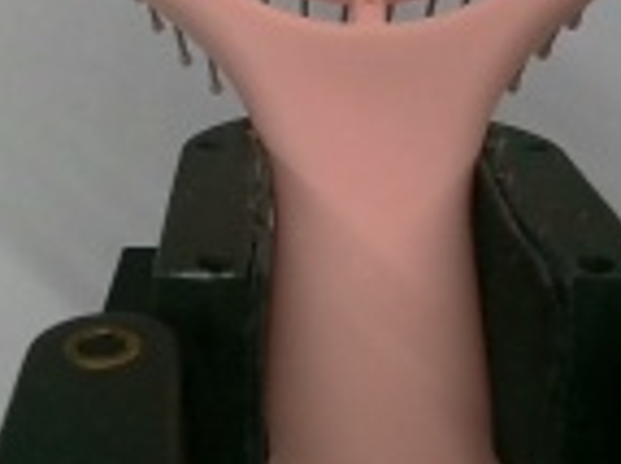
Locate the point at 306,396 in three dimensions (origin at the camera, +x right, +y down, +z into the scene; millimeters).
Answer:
(0, 14, 86)

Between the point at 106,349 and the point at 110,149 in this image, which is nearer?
the point at 106,349

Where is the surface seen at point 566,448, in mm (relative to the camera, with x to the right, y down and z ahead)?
(20, 17, 77)

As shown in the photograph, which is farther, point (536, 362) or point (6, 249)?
point (6, 249)

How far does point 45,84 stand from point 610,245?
0.458 feet

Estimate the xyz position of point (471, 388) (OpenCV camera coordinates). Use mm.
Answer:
(14, 14, 88)

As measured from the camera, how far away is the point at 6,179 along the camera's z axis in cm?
18.0

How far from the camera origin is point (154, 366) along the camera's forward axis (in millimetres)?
69

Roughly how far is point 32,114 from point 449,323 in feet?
0.40

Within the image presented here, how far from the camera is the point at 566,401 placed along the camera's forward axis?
75 mm

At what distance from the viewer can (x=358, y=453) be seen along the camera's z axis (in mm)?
85

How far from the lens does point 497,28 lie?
92 millimetres

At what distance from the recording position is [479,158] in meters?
0.09

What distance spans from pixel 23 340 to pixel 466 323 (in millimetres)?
103

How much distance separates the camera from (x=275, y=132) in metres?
0.09

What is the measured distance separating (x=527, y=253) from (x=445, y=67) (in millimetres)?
22

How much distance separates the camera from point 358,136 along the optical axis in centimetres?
9.0

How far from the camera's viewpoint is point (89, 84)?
189 millimetres

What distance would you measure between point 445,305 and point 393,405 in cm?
1.0
